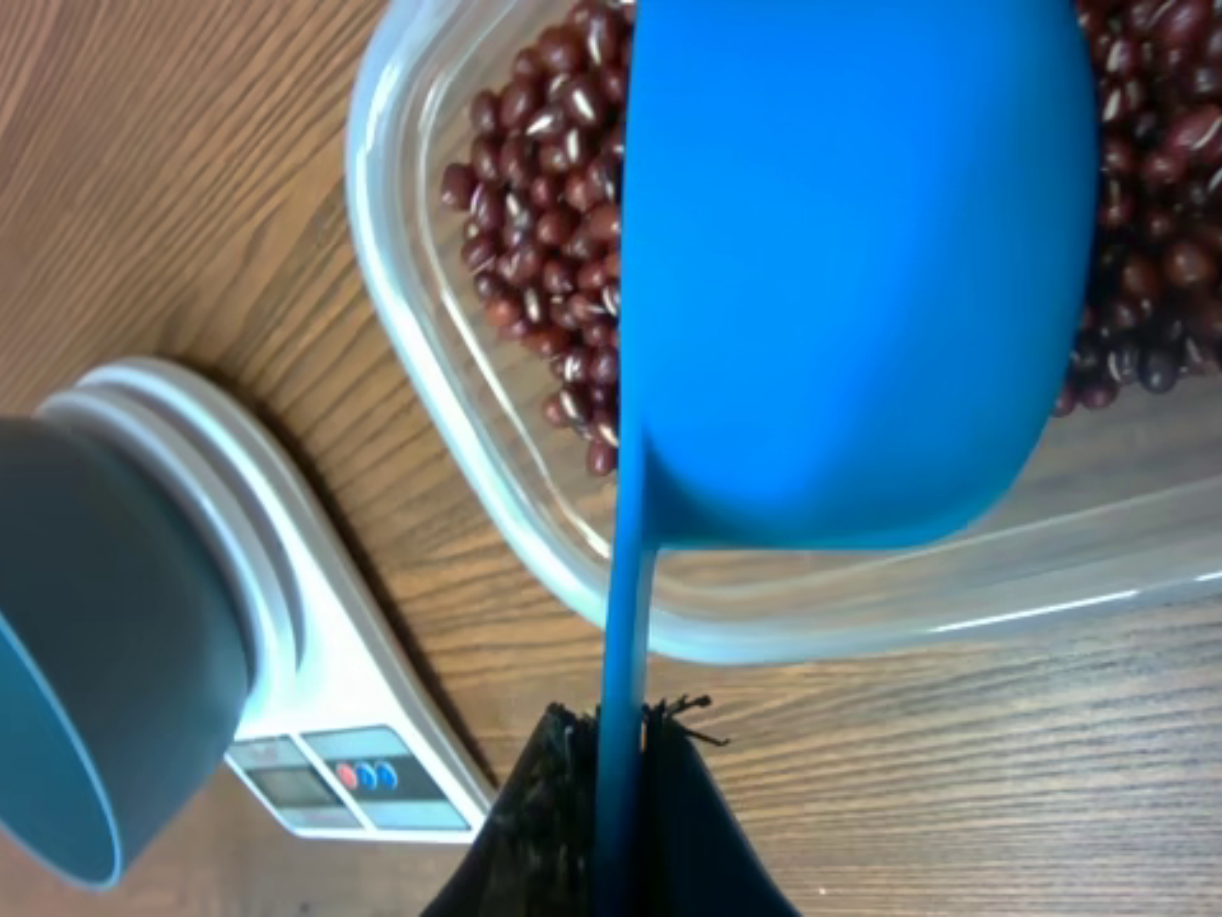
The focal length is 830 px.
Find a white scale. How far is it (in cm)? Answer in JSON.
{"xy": [350, 760], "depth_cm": 32.3}
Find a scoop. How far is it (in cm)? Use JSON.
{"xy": [864, 136], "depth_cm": 9.0}
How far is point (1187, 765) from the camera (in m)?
0.177
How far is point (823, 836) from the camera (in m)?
0.239
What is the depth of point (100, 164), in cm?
28.8
